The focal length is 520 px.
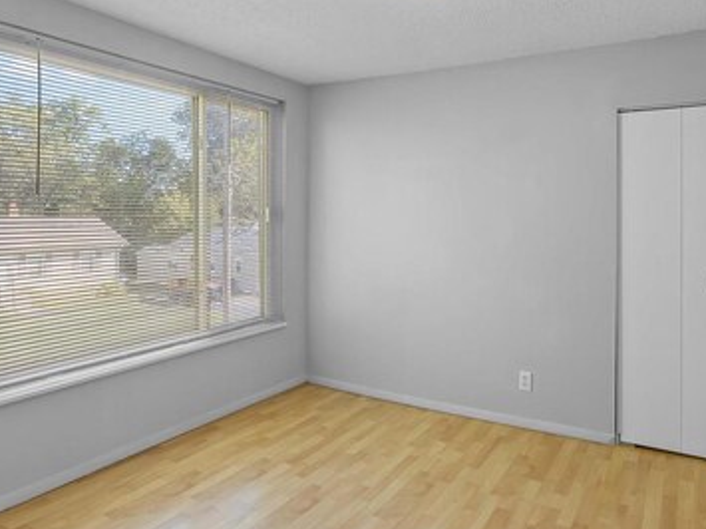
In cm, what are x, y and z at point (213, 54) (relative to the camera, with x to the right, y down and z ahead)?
(-93, -145, 356)

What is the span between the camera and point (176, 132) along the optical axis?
3.47 m

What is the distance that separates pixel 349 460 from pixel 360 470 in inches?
5.6

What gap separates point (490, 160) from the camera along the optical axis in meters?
3.58

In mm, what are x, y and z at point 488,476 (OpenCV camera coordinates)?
(760, 1143, 2903)

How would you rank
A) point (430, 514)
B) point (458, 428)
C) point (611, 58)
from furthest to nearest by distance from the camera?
1. point (458, 428)
2. point (611, 58)
3. point (430, 514)

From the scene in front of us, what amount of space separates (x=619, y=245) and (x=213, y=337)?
2801 mm

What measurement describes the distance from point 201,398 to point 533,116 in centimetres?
294

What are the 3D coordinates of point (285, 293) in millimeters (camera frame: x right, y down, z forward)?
(-517, 212, 4378)

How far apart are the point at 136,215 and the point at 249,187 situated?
975 mm

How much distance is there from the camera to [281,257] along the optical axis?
14.3 feet

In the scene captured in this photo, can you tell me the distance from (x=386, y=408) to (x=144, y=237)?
2.06m

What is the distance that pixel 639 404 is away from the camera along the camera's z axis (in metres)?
3.14

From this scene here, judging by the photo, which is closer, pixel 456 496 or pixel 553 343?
pixel 456 496

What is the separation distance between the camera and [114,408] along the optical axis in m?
3.20

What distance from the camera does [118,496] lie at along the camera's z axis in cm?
286

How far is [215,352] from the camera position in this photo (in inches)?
149

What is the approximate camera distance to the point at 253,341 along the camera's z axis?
13.4 ft

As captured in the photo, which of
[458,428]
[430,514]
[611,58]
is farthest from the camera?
[458,428]

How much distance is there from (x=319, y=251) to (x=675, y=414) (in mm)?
2846

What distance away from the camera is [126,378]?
3.26m

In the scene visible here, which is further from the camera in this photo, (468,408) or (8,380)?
(468,408)

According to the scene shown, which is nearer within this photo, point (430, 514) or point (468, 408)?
point (430, 514)
